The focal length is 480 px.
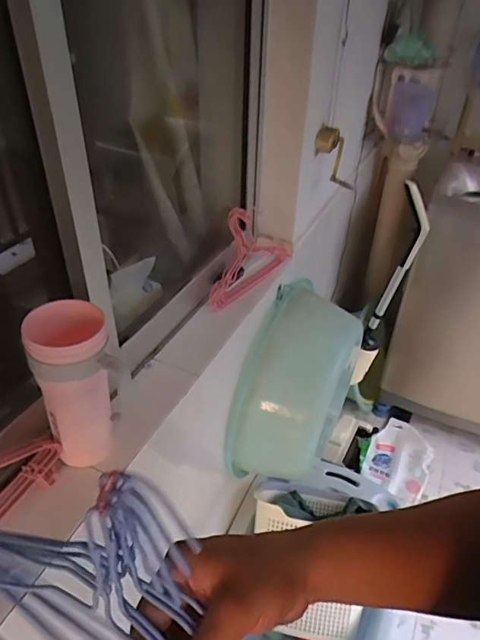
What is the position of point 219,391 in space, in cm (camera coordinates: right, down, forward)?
(-5.6, 20.0, 134.8)

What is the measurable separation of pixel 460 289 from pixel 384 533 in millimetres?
1454

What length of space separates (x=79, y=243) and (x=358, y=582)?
549 mm

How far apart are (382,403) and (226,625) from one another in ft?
6.13

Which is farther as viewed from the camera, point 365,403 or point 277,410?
point 365,403

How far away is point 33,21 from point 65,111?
3.75 inches

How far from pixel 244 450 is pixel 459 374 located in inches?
43.10

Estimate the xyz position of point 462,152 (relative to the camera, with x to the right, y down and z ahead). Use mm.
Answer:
(873, -656, 1898)

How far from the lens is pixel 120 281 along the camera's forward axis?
97.3 cm

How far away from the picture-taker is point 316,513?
4.827 feet

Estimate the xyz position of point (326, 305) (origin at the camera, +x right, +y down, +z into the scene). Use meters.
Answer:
(0.238, -0.038, 1.326)

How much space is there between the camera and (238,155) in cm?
122.2

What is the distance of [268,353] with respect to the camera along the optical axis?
133.7 centimetres

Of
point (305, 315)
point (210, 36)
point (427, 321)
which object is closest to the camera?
point (210, 36)

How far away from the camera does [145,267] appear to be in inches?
40.42

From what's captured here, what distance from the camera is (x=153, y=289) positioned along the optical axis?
1044 millimetres

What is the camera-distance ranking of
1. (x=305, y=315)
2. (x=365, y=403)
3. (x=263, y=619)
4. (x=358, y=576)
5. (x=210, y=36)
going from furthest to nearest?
(x=365, y=403) → (x=305, y=315) → (x=210, y=36) → (x=358, y=576) → (x=263, y=619)

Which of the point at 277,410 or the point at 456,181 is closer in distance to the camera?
the point at 277,410

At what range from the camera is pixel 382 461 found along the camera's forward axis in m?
1.67

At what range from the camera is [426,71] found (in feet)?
6.00

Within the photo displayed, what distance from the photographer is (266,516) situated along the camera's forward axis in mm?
1325

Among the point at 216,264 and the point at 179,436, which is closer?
the point at 216,264

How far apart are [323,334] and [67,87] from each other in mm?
954
